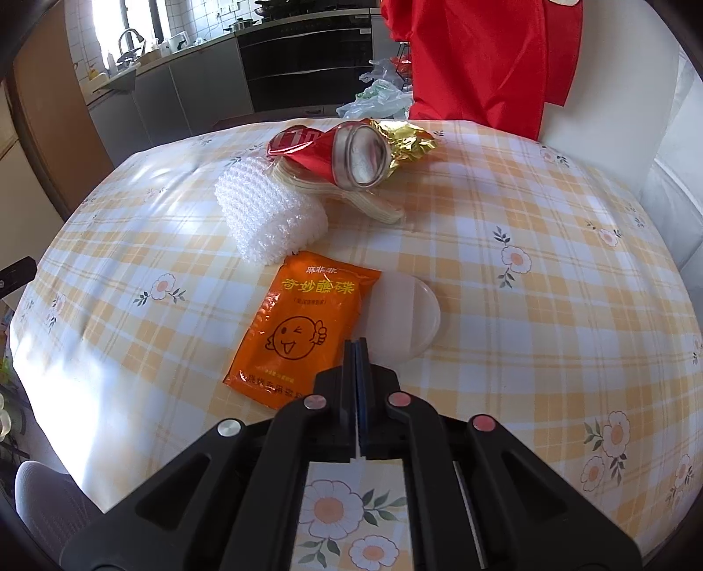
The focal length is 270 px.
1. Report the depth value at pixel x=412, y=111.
42.8 centimetres
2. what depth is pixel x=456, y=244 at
21.2 centimetres
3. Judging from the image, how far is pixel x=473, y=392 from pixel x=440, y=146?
30.8 centimetres
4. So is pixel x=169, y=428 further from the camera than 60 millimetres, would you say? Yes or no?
Yes
